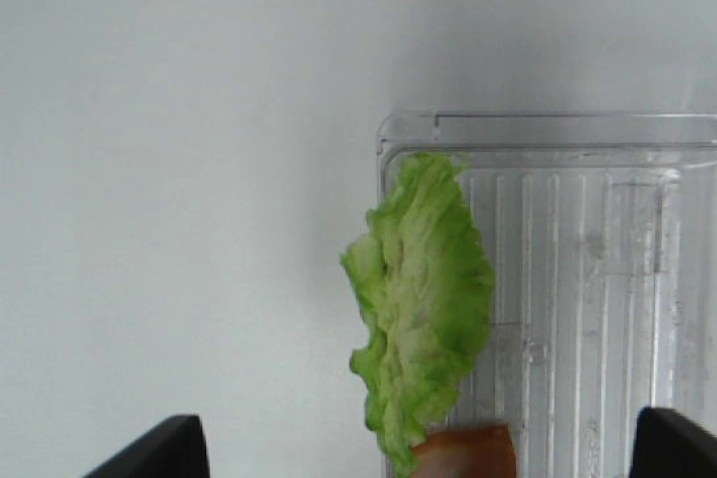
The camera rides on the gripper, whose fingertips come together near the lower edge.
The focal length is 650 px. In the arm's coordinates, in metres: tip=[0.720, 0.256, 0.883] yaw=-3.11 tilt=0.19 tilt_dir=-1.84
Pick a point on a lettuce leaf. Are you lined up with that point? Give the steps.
Lettuce leaf: at (418, 269)
Spot straight below the gripper: (397, 334)
Error right in the picture ≈ 0.009 m
Error up in the picture ≈ 0.015 m
Picture right, in the arm's axes = (cos(yaw), sin(yaw)) = (cos(-3.11), sin(-3.11)) = (-1.000, -0.032)
Picture up, in the arm's axes = (-sin(yaw), cos(yaw)) = (0.032, -1.000)
Move = error right * picture right + error up * picture up = 0.009 * (-1.000, -0.032) + 0.015 * (0.032, -1.000) = (-0.009, -0.015) m
New position = tip + move = (0.720, 0.256) + (-0.009, -0.015) = (0.711, 0.241) m
Distance to move = sqrt((-0.009)^2 + (-0.015)^2) = 0.017 m
Lined up (within 0.02 m)? 0.017 < 0.02, so yes
